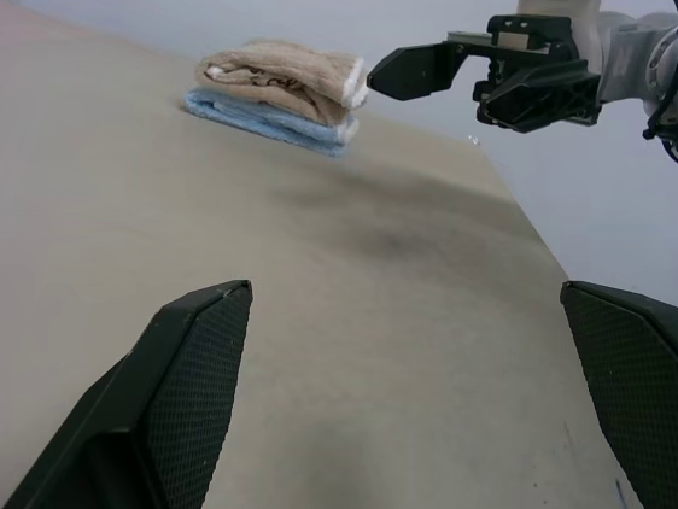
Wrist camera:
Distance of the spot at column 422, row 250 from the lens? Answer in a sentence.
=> The distance between the lens and the spot at column 422, row 250 is 33.1 cm.
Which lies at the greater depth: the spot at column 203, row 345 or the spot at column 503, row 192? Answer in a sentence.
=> Ranking the spot at column 203, row 345 and the spot at column 503, row 192 by depth, the farther comes out as the spot at column 503, row 192.
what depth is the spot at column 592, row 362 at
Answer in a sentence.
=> The z-distance from the camera to the spot at column 592, row 362 is 8.9 cm.
